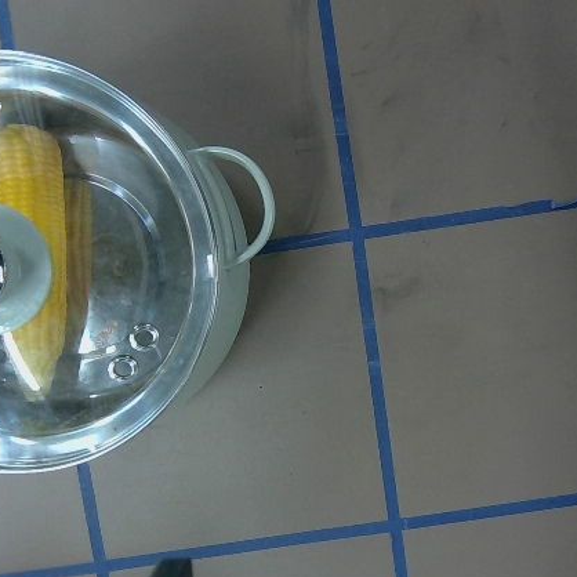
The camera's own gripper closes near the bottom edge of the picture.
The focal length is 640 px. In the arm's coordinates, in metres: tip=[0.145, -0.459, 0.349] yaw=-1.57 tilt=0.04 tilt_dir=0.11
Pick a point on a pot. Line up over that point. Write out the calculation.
Pot: at (126, 250)
Where the gripper would land: (355, 382)
Offset right in the picture ~ -0.150 m
Offset up in the picture ~ 0.100 m
Picture right, in the arm's axes = (cos(yaw), sin(yaw)) = (cos(-1.57), sin(-1.57)) = (0.001, -1.000)
Picture up, in the arm's axes = (-sin(yaw), cos(yaw)) = (1.000, 0.001)
Move = offset right * picture right + offset up * picture up = -0.150 * (0.001, -1.000) + 0.100 * (1.000, 0.001) = (0.100, 0.150) m
Target = tip + move = (0.145, -0.459) + (0.100, 0.150) = (0.245, -0.309) m
Distance to move = sqrt(0.100**2 + 0.150**2) = 0.180 m
Lined up before moving (within 0.02 m)? 0.180 >= 0.02, so no
